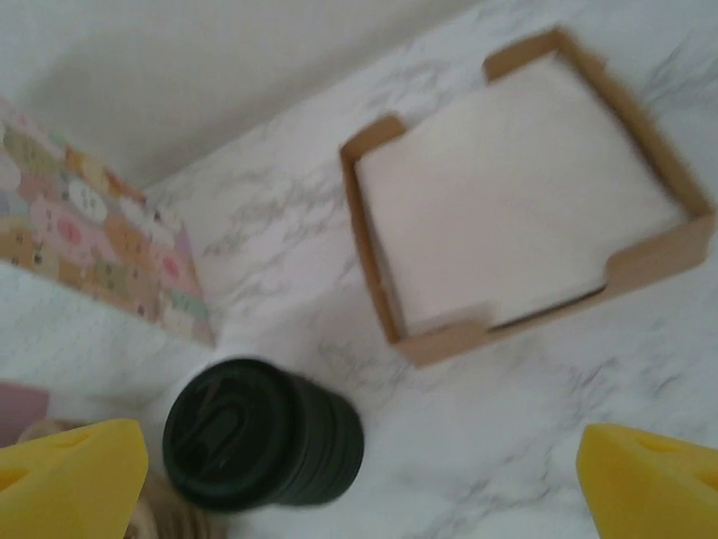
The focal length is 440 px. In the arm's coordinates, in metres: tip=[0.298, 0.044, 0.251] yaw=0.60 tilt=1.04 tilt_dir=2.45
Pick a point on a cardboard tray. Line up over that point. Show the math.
Cardboard tray: pixel (674, 252)
Spot straight below the gripper: (524, 508)
Offset right in the image ≈ 0.117 m
Offset up in the image ≈ 0.132 m
Image right, in the arm's axes = (cos(yaw), sin(yaw)) = (cos(0.60), sin(0.60)) = (0.825, 0.565)
Image up, in the arm's axes = (-sin(yaw), cos(yaw)) = (-0.565, 0.825)
Move = offset right × image right + offset up × image up = 0.117 × (0.825, 0.565) + 0.132 × (-0.565, 0.825) = (0.022, 0.175) m
Goal = tip + move = (0.298, 0.044) + (0.022, 0.175) = (0.320, 0.219) m
Distance to move = √(0.022² + 0.175²) = 0.176 m
Already lined up (within 0.02 m)? 0.176 ≥ 0.02, so no
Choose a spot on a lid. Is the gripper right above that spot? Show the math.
Lid: pixel (230, 440)
Spot straight below the gripper: (524, 508)
Offset right in the image ≈ -0.134 m
Offset up in the image ≈ 0.030 m
Image right, in the arm's axes = (cos(yaw), sin(yaw)) = (cos(0.60), sin(0.60)) = (0.825, 0.565)
Image up, in the arm's axes = (-sin(yaw), cos(yaw)) = (-0.565, 0.825)
Move = offset right × image right + offset up × image up = -0.134 × (0.825, 0.565) + 0.030 × (-0.565, 0.825) = (-0.128, -0.051) m
Goal = tip + move = (0.298, 0.044) + (-0.128, -0.051) = (0.170, -0.007) m
Distance to move = √((-0.128)² + (-0.051)²) = 0.138 m
Lined up (within 0.02 m)? 0.138 ≥ 0.02, so no
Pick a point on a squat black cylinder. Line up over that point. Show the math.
Squat black cylinder: pixel (255, 437)
Spot straight below the gripper: (524, 508)
Offset right in the image ≈ -0.122 m
Offset up in the image ≈ 0.031 m
Image right, in the arm's axes = (cos(yaw), sin(yaw)) = (cos(0.60), sin(0.60)) = (0.825, 0.565)
Image up, in the arm's axes = (-sin(yaw), cos(yaw)) = (-0.565, 0.825)
Move = offset right × image right + offset up × image up = -0.122 × (0.825, 0.565) + 0.031 × (-0.565, 0.825) = (-0.118, -0.043) m
Goal = tip + move = (0.298, 0.044) + (-0.118, -0.043) = (0.180, 0.001) m
Distance to move = √((-0.118)² + (-0.043)²) = 0.126 m
Already lined up (within 0.02 m)? 0.126 ≥ 0.02, so no
